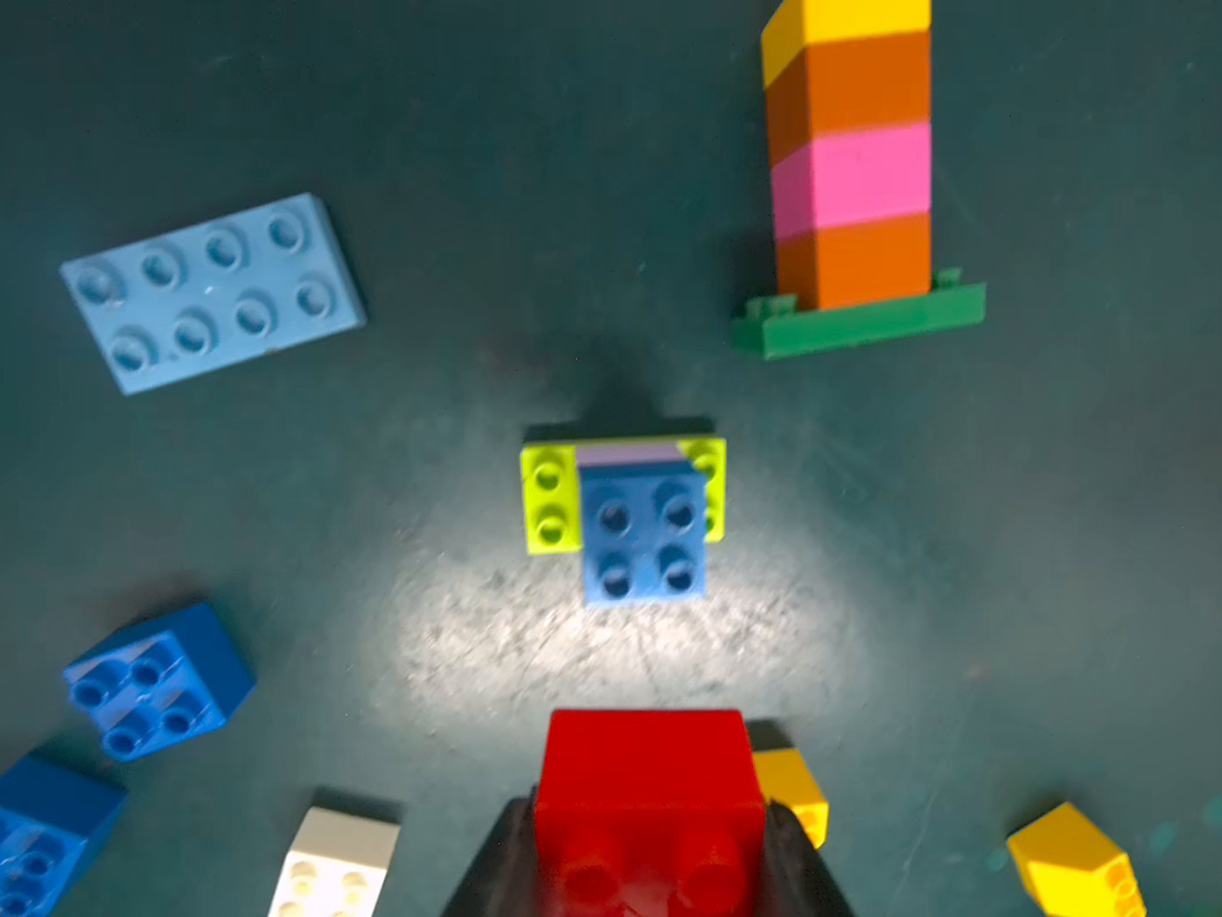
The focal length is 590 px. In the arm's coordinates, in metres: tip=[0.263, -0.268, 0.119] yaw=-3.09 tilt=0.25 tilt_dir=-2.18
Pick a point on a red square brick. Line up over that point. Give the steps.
Red square brick: pixel (642, 770)
Where the gripper would land: (651, 840)
Gap right in the image: about -0.003 m
Gap up in the image: about 0.021 m
Image right, in the arm's axes = (cos(yaw), sin(yaw)) = (cos(-3.09), sin(-3.09)) = (-0.999, -0.052)
Image up, in the arm's axes = (-sin(yaw), cos(yaw)) = (0.052, -0.999)
Move = gap right * image right + gap up * image up = -0.003 * (-0.999, -0.052) + 0.021 * (0.052, -0.999) = (0.004, -0.021) m
New position = tip + move = (0.263, -0.268) + (0.004, -0.021) = (0.267, -0.289) m
Length of the move = sqrt(0.004^2 + (-0.021)^2) = 0.021 m
Lined up before the move (within 0.02 m)? 0.021 >= 0.02, so no
